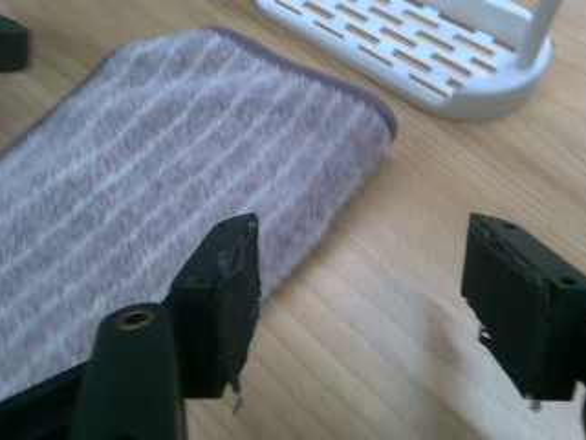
Guess how far the point at (519, 191) is from the lens. 14.6 centimeters
From this vantage point, how far off is the point at (96, 219)? 15.9 centimeters
At what distance from the camera does the point at (152, 189) appear? 16.1 centimeters
What's the distance to the point at (229, 362) from the camera position? 7.7 centimeters
